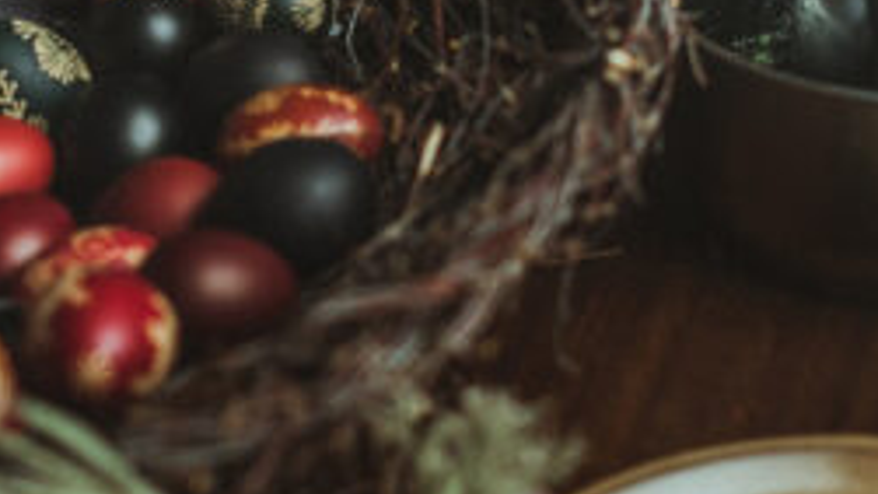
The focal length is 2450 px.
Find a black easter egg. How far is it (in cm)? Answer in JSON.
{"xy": [299, 201], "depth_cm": 82.8}
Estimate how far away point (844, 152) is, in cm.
83.8
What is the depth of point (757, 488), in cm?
80.0
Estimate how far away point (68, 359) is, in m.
0.778
